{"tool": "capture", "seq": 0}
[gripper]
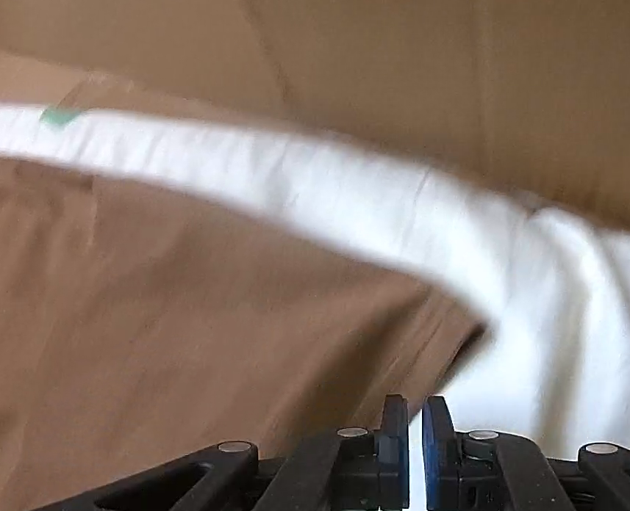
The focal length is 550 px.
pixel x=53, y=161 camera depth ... 32.4 centimeters.
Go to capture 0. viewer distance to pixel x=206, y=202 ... 26.5 centimeters.
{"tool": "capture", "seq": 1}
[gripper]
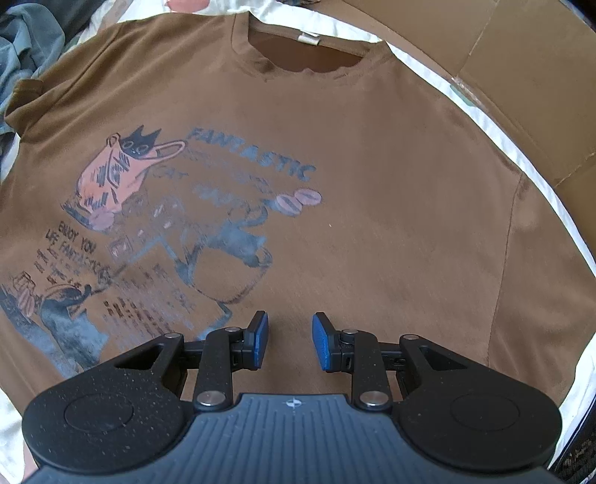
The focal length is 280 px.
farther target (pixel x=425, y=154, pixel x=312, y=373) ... Pixel x=425, y=154.
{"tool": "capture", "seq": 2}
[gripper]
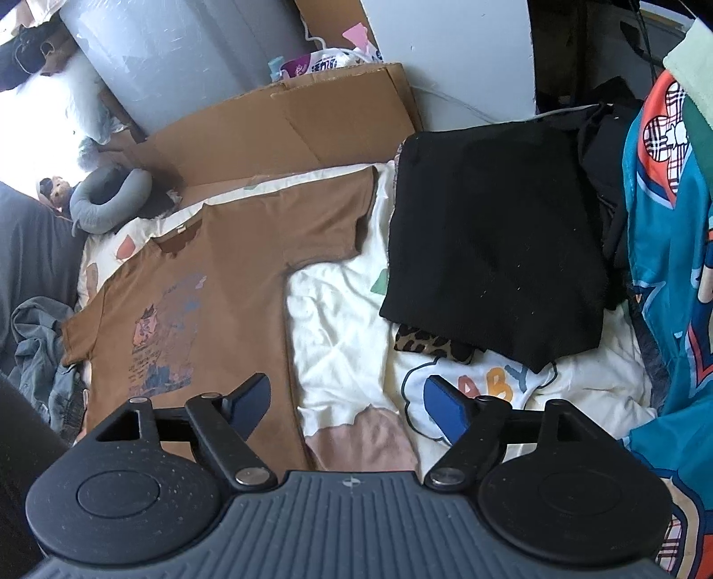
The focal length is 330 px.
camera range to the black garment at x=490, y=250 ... 34.7 centimeters.
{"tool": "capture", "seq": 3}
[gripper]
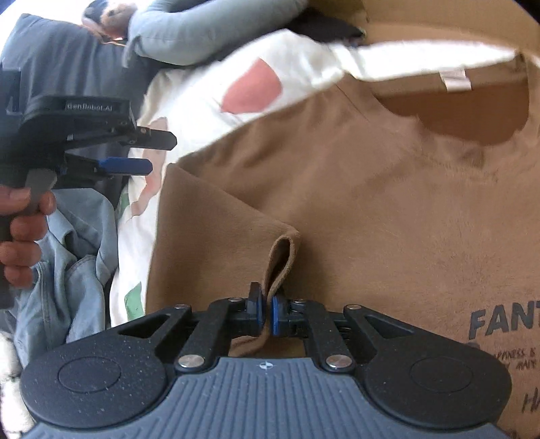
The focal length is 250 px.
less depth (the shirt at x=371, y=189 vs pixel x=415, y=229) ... Pixel x=415, y=229.
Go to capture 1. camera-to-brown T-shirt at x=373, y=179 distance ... 20.9 centimeters.
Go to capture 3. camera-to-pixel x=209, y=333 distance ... 7.0 centimeters.
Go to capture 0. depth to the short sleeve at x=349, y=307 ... 21.5 centimeters.
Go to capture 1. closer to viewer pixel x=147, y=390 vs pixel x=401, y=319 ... Pixel x=147, y=390.
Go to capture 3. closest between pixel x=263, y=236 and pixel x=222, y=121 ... Pixel x=263, y=236.
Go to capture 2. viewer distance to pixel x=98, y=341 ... 63.6 centimeters.
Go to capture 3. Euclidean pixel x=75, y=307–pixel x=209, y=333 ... 34.6 centimeters.
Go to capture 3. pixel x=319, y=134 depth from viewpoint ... 19.3 centimeters.
